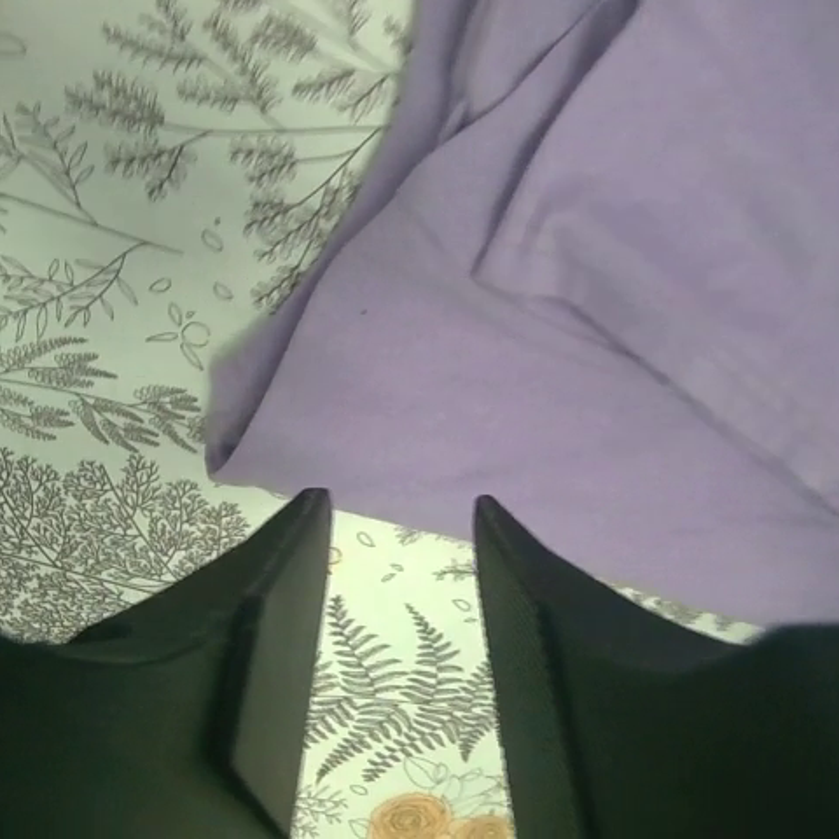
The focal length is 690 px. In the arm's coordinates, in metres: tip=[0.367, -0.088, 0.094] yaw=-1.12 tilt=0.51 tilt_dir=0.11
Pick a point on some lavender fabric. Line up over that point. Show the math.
Lavender fabric: at (448, 374)
Going straight down, the gripper lands at: (352, 381)
Offset right in the image ≈ 0.031 m
Offset up in the image ≈ 0.000 m
Image right, in the arm's axes = (cos(yaw), sin(yaw)) = (cos(-1.12), sin(-1.12)) = (0.436, -0.900)
Image up, in the arm's axes = (-sin(yaw), cos(yaw)) = (0.900, 0.436)
Move = offset right × image right + offset up × image up = 0.031 × (0.436, -0.900) + 0.000 × (0.900, 0.436) = (0.014, -0.028) m
New position = tip + move = (0.367, -0.088) + (0.014, -0.028) = (0.381, -0.116) m
Distance to move = √(0.014² + (-0.028)²) = 0.031 m
Lined up to begin with (within 0.02 m)? 0.031 ≥ 0.02, so no
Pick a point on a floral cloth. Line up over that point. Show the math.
Floral cloth: at (98, 184)
Going straight down, the gripper lands at: (352, 381)
Offset right in the image ≈ -0.070 m
Offset up in the image ≈ 0.062 m
Image right, in the arm's axes = (cos(yaw), sin(yaw)) = (cos(-1.12), sin(-1.12)) = (0.436, -0.900)
Image up, in the arm's axes = (-sin(yaw), cos(yaw)) = (0.900, 0.436)
Move = offset right × image right + offset up × image up = -0.070 × (0.436, -0.900) + 0.062 × (0.900, 0.436) = (0.025, 0.090) m
New position = tip + move = (0.367, -0.088) + (0.025, 0.090) = (0.392, 0.002) m
Distance to move = √(0.025² + 0.090²) = 0.093 m
Lined up to begin with (within 0.02 m)? 0.093 ≥ 0.02, so no
